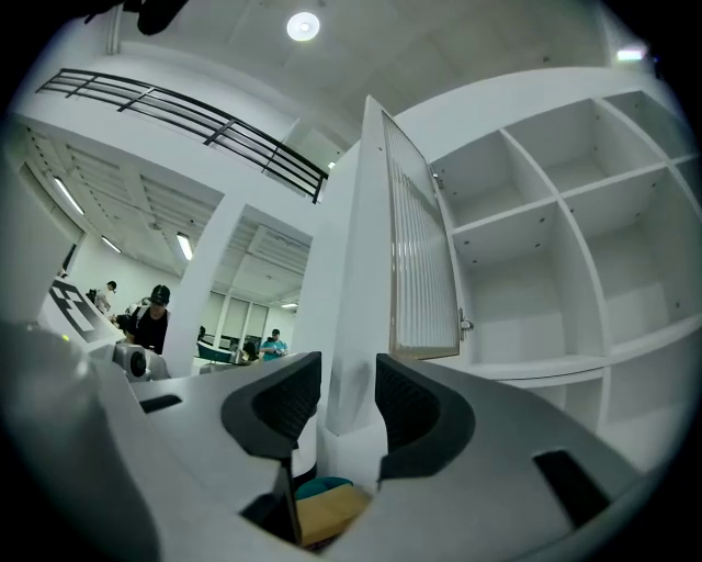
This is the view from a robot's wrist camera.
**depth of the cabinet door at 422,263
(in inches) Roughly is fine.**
roughly 8 in

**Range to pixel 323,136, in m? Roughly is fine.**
roughly 2.75 m

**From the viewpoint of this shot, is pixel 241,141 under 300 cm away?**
yes

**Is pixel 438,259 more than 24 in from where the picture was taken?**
no

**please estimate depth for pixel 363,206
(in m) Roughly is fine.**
roughly 0.14 m

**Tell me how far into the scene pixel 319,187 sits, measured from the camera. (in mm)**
roughly 2271 mm

